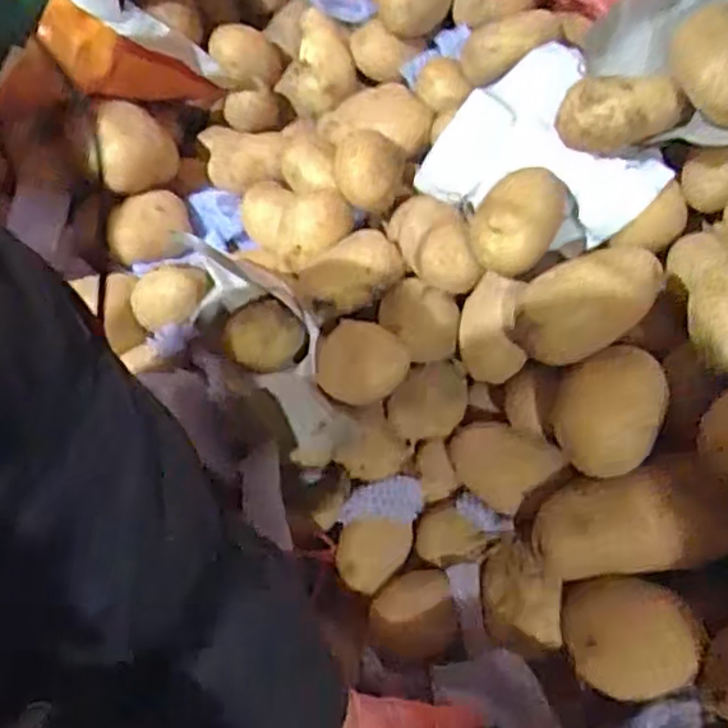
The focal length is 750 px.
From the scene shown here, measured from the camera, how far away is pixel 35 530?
0.229 m

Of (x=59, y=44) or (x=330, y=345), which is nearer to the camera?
(x=330, y=345)

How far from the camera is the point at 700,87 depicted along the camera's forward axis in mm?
522

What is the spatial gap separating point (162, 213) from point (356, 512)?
1.165 ft

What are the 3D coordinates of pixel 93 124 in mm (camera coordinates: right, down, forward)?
(-254, -225, 701)

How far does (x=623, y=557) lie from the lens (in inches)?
20.32

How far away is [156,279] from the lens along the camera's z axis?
25.31 inches

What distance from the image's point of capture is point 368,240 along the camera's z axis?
629 mm

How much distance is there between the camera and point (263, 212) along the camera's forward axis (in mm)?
728

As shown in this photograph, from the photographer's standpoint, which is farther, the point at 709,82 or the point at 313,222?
the point at 313,222

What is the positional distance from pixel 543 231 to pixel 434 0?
334 millimetres

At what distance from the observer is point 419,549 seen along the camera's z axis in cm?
59.7

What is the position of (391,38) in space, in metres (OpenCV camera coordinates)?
(0.028, -0.328, 0.753)

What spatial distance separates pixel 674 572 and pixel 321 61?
0.575 meters

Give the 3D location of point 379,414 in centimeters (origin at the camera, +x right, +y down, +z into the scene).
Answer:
(1.3, 4.1, 60.8)

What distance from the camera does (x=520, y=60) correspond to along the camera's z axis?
0.644 m

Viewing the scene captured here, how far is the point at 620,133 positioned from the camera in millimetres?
565

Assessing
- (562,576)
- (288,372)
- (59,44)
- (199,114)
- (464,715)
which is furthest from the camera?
(199,114)

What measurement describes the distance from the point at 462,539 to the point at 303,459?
0.146 meters

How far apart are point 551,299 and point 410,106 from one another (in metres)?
0.285

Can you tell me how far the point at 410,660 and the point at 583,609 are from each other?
13.0 centimetres

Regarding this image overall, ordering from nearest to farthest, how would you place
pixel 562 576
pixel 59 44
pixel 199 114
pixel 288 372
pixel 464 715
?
1. pixel 464 715
2. pixel 562 576
3. pixel 288 372
4. pixel 59 44
5. pixel 199 114

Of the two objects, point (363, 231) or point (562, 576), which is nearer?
point (562, 576)
